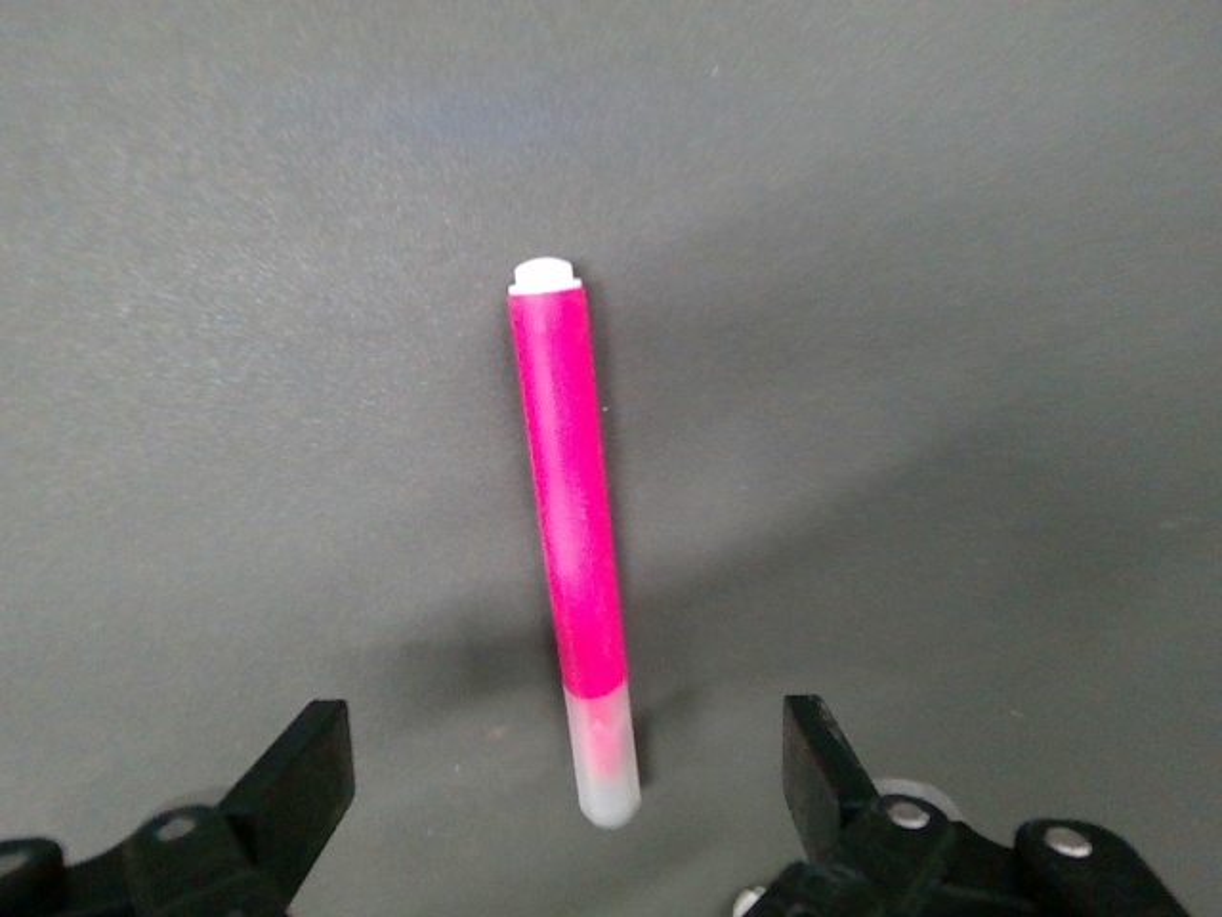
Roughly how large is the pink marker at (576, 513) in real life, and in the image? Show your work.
Real size ≈ 13.9 cm
Edges: (541, 258), (620, 825)
Size in pixels = √((620 − 541)² + (825 − 258)²) = 572 px
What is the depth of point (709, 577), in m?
0.180
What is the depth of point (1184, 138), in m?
0.162
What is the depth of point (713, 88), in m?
0.154
